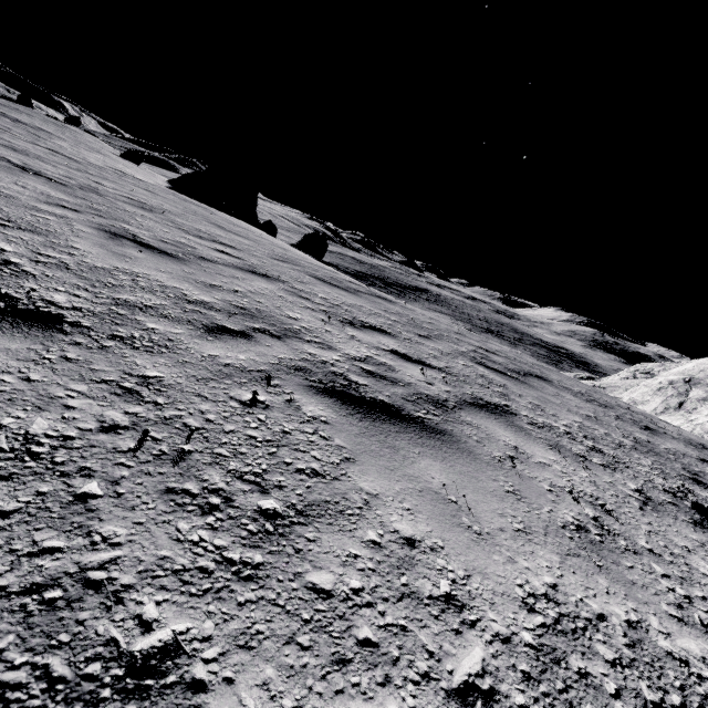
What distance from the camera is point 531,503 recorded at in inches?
88.4

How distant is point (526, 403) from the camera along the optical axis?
478 cm

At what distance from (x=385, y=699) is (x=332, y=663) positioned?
17cm

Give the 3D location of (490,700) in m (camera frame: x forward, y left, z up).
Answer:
(1.07, -0.41, -1.05)

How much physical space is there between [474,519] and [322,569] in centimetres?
97

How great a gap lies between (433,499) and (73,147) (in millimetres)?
25843

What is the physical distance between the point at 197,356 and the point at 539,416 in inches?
156

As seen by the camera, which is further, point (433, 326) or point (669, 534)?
point (433, 326)

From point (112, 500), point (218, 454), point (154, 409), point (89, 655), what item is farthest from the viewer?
point (154, 409)

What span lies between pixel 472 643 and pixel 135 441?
1502mm

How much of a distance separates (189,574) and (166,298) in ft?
8.92

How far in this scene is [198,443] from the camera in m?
1.63

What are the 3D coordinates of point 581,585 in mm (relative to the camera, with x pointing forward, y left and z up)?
(1706, -1096, -1117)

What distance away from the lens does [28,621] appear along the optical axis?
85 centimetres

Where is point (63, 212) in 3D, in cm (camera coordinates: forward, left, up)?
(471, 386, 188)

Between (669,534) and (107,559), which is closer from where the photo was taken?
(107,559)

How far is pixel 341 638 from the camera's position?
3.54 feet

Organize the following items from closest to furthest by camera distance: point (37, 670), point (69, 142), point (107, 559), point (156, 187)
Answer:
point (37, 670) → point (107, 559) → point (156, 187) → point (69, 142)

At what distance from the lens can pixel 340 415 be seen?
239cm

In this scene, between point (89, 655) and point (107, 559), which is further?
point (107, 559)

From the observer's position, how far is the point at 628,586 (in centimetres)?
183

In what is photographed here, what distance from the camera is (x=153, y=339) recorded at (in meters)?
2.40

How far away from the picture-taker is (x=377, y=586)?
1.29m
